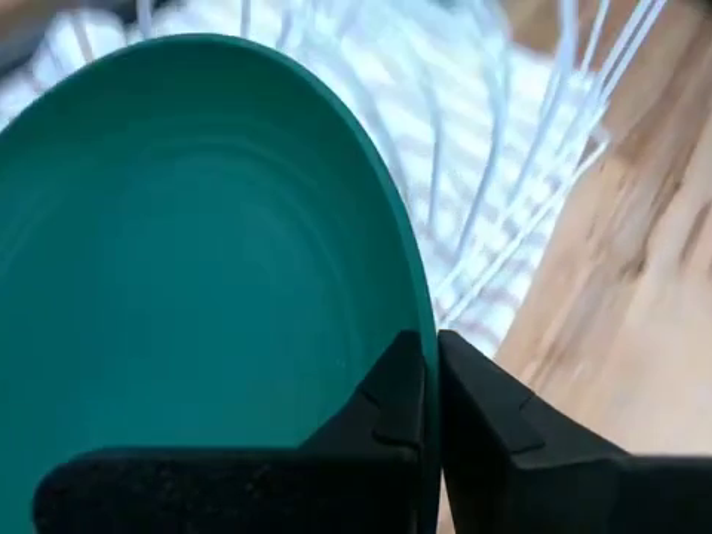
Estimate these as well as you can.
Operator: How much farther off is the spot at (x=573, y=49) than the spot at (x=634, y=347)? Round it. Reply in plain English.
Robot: The spot at (x=573, y=49) is farther by 14 centimeters.
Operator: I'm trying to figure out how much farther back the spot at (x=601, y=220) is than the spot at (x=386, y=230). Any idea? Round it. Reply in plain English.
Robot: Around 28 centimeters deeper.
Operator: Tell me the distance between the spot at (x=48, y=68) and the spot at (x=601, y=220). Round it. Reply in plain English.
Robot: 44 centimeters
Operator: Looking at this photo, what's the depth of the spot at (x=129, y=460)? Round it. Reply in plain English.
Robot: The spot at (x=129, y=460) sits about 3 centimeters away.
